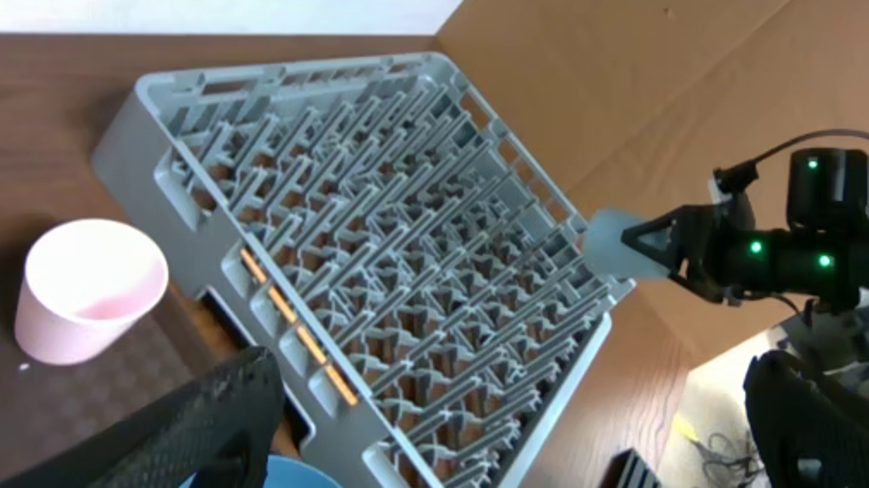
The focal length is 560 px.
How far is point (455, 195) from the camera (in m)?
0.810
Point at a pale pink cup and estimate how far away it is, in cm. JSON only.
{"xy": [97, 267], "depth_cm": 38.5}
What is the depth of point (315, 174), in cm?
61.6
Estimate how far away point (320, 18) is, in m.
0.812
